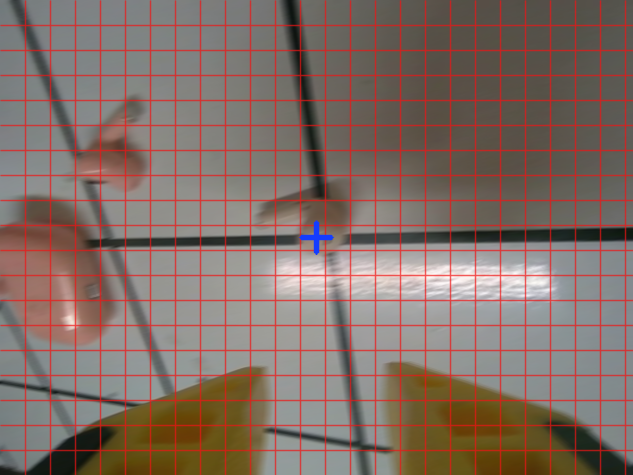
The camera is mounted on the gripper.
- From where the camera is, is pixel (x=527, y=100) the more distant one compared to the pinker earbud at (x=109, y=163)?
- No.
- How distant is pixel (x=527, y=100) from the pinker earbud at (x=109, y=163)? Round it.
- Roughly 13 centimeters.
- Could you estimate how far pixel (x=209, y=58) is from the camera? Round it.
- Roughly 12 centimeters.
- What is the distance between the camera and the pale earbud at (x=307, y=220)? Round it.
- Roughly 12 centimeters.
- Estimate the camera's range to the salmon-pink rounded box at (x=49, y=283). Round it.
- Roughly 16 centimeters.
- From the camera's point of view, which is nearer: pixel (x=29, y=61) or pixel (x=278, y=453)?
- Pixel (x=29, y=61).
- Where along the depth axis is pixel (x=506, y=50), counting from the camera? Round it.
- Roughly 10 centimeters.
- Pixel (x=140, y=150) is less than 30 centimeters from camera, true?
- Yes.
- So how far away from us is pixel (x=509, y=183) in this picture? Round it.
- Roughly 11 centimeters.
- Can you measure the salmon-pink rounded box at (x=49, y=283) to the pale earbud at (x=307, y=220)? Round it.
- Roughly 12 centimeters.
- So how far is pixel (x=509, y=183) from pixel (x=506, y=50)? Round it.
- Roughly 3 centimeters.
